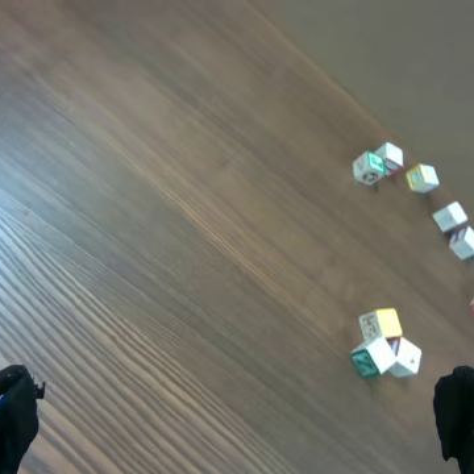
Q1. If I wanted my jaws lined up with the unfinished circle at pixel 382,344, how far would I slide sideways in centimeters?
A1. right 14.5

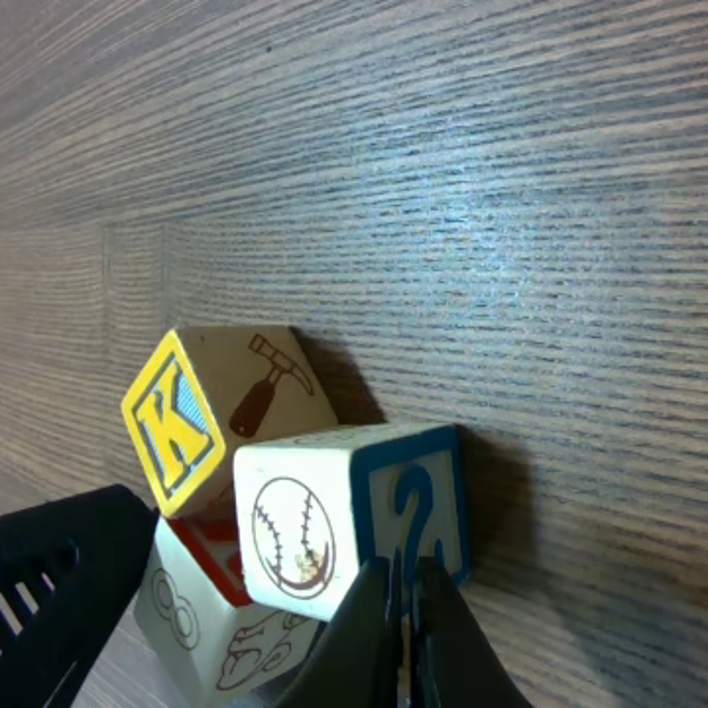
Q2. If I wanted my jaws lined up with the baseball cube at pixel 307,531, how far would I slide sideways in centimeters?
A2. left 1.6

